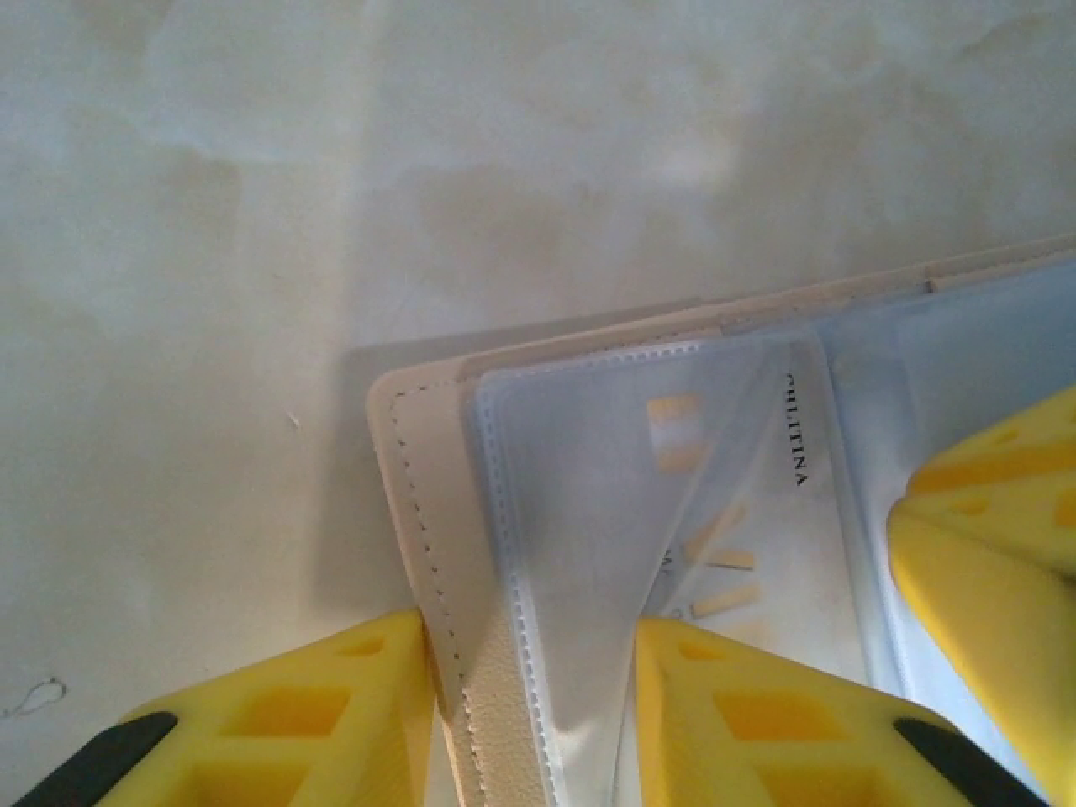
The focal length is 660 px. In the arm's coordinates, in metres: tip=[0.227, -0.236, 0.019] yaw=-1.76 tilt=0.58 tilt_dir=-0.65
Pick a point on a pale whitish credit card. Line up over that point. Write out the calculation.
Pale whitish credit card: pixel (757, 538)
Spot straight below the gripper: (532, 650)
Offset right in the picture ≈ 0.035 m
Offset up in the picture ≈ 0.016 m
Picture right, in the arm's axes = (cos(yaw), sin(yaw)) = (cos(-1.76), sin(-1.76)) = (-0.188, -0.982)
Picture up, in the arm's axes = (-sin(yaw), cos(yaw)) = (0.982, -0.188)
Move = offset right * picture right + offset up * picture up = 0.035 * (-0.188, -0.982) + 0.016 * (0.982, -0.188) = (0.009, -0.037) m
Target = tip + move = (0.227, -0.236) + (0.009, -0.037) = (0.236, -0.273) m
Distance to move = sqrt(0.009^2 + (-0.037)^2) = 0.038 m
Lined up before moving (within 0.02 m)? 0.038 >= 0.02, so no
